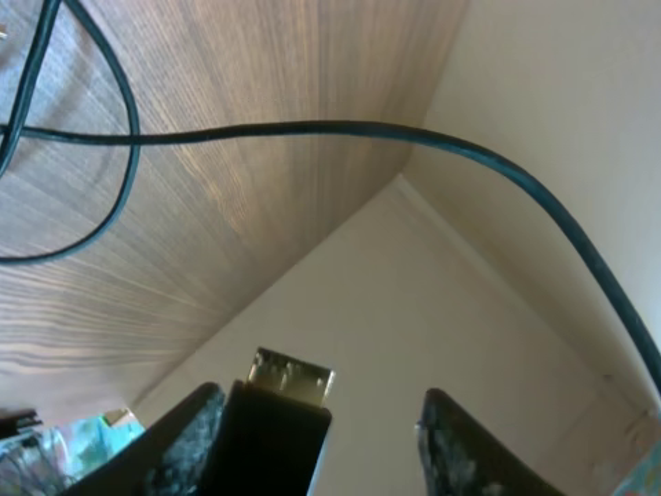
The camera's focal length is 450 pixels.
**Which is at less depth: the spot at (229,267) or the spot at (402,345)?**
The spot at (229,267).

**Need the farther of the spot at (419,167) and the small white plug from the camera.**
Can't see any small white plug.

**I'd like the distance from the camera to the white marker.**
No white marker in view.

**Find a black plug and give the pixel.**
(280,422)

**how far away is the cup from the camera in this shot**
No cup visible.

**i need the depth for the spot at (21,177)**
Roughly 26.1 cm.

